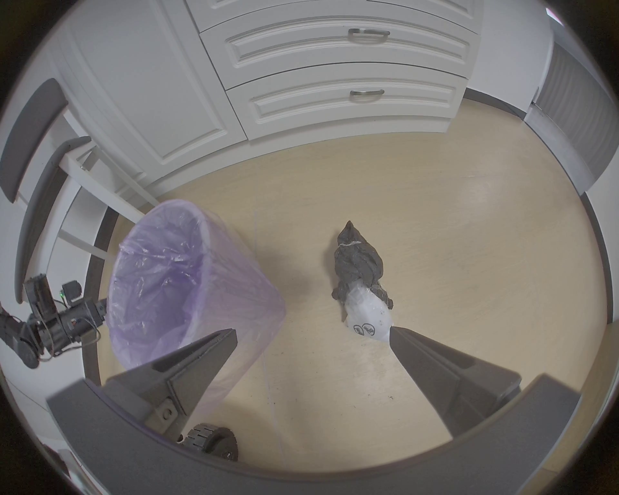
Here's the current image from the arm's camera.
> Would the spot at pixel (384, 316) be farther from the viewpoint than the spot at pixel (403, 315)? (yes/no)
No
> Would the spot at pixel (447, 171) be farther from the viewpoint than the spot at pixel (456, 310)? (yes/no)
Yes
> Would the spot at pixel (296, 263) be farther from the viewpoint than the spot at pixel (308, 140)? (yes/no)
No
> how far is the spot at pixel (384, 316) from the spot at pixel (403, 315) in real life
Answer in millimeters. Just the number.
98
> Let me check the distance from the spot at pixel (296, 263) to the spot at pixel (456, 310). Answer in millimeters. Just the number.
386
